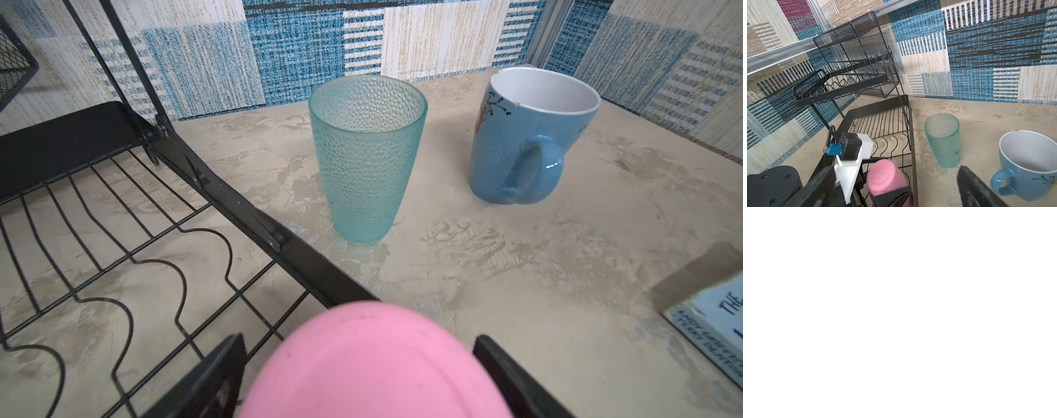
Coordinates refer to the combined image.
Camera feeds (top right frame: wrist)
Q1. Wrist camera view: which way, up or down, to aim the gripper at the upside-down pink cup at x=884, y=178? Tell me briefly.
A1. Down, in the camera frame.

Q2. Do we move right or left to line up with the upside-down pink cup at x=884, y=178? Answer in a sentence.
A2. It's left for the upside-down pink cup at x=884, y=178.

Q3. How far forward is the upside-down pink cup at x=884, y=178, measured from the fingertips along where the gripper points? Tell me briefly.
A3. 10.7 cm in the pointing direction.

